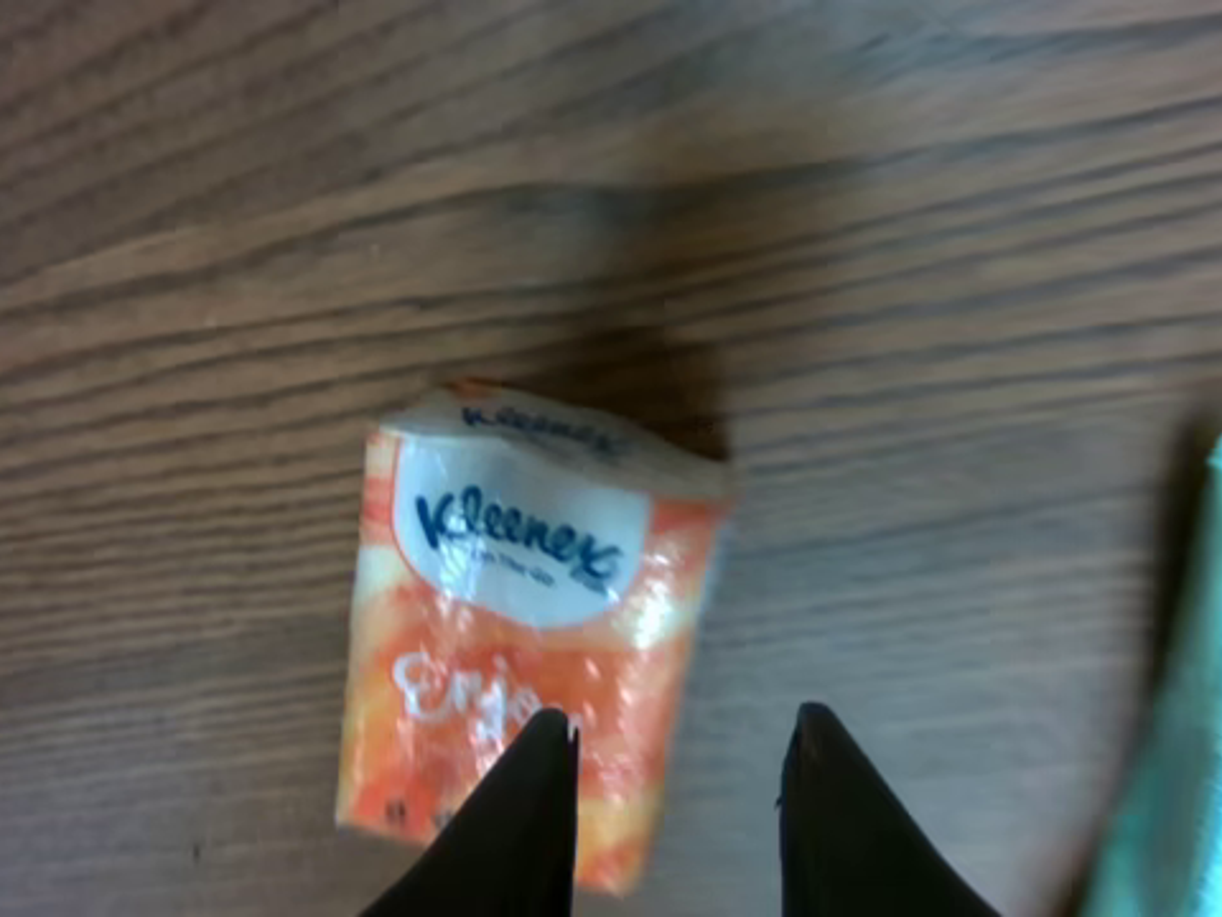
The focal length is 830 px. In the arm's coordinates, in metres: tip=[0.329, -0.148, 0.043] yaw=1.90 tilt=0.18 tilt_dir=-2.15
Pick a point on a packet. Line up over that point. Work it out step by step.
Packet: pixel (543, 523)
Where the gripper would land: (681, 637)
Error right in the picture: about -0.019 m
Error up in the picture: about 0.018 m
Picture right, in the arm's axes = (cos(yaw), sin(yaw)) = (cos(1.90), sin(1.90)) = (-0.323, 0.946)
Picture up, in the arm's axes = (-sin(yaw), cos(yaw)) = (-0.946, -0.323)
Move = error right * picture right + error up * picture up = -0.019 * (-0.323, 0.946) + 0.018 * (-0.946, -0.323) = (-0.011, -0.024) m
Target = tip + move = (0.329, -0.148) + (-0.011, -0.024) = (0.318, -0.172) m
Distance to move = sqrt((-0.011)^2 + (-0.024)^2) = 0.026 m
Lined up before moving (within 0.02 m)? 0.026 >= 0.02, so no
